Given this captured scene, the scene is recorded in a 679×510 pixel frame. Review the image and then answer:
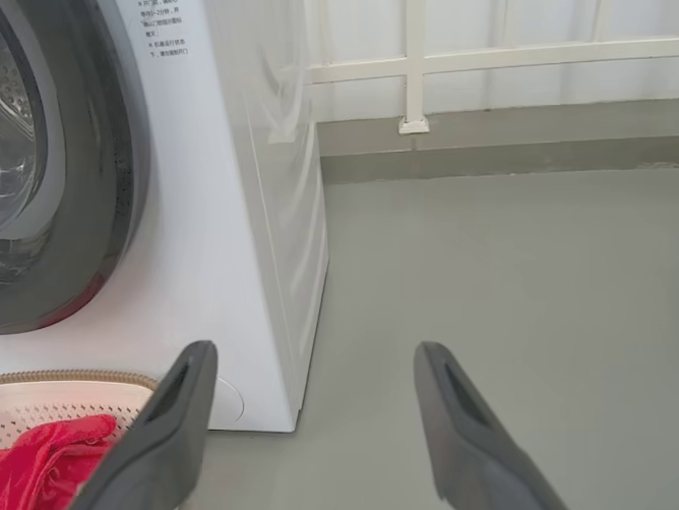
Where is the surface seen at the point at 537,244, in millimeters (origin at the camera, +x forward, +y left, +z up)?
(1003, -377, 17)

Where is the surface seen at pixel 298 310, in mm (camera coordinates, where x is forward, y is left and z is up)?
(668, 58, -76)

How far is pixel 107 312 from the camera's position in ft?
1.73

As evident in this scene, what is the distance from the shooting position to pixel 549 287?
886 millimetres

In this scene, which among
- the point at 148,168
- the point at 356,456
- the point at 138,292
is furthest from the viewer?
the point at 356,456

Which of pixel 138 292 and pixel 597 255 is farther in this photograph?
pixel 597 255

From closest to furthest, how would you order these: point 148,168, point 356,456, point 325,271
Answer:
point 148,168 < point 356,456 < point 325,271

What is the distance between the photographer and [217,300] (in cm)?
50.8

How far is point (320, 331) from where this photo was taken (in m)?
0.82

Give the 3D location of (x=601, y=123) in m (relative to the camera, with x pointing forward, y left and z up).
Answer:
(1.310, -0.633, 0.315)

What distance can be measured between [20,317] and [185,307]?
0.555 ft

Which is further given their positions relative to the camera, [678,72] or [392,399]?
[678,72]

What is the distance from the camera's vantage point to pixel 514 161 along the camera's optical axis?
1.26 meters

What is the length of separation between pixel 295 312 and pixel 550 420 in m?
0.36

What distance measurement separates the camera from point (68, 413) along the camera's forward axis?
589 mm

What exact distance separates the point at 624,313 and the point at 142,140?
0.76 m

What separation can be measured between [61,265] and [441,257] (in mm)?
707

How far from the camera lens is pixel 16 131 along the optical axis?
1.485ft

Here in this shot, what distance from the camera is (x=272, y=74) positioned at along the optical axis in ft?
1.87

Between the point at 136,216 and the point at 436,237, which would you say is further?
the point at 436,237

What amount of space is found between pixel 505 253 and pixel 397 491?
1.828 ft

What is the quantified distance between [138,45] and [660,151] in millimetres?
1222

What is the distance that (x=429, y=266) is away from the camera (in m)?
0.97
